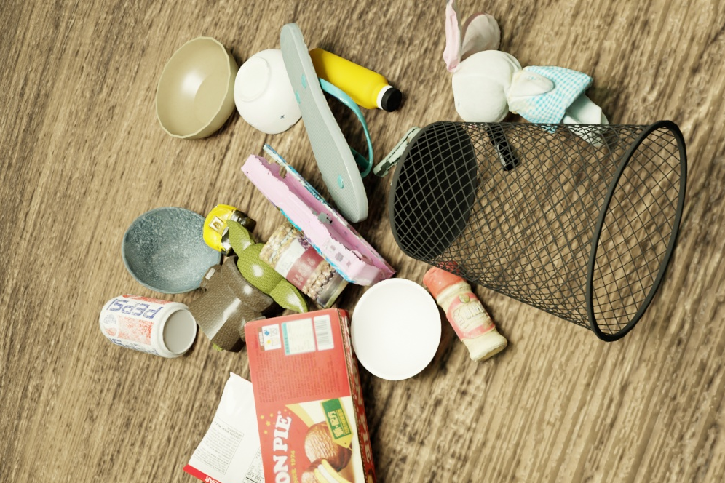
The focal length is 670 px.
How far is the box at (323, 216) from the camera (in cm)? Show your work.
Opposite edges: (251, 155), (376, 282)
Actual size ≈ 21.5 cm
Apparent size = √((376 − 251)² + (282 − 155)²) = 178 px
Distance = focal length × actual size ÷ apparent size = 670 × 21.5 ÷ 178 = 80.9 cm
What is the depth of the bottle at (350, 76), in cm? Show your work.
Opposite edges: (309, 55), (402, 101)
Actual size ≈ 12.9 cm
Apparent size = √((402 − 309)² + (101 − 55)²) = 104 px
Distance = focal length × actual size ÷ apparent size = 670 × 12.9 ÷ 104 = 83.1 cm
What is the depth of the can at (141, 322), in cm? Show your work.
Opposite edges: (99, 317), (197, 333)
Actual size ≈ 14.3 cm
Apparent size = √((197 − 99)² + (333 − 317)²) = 99 px
Distance = focal length × actual size ÷ apparent size = 670 × 14.3 ÷ 99 = 96.8 cm
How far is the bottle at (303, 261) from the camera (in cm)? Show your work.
Opposite edges: (269, 237), (340, 294)
Actual size ≈ 10.8 cm
Apparent size = √((340 − 269)² + (294 − 237)²) = 91 px
Distance = focal length × actual size ÷ apparent size = 670 × 10.8 ÷ 91 = 79.5 cm
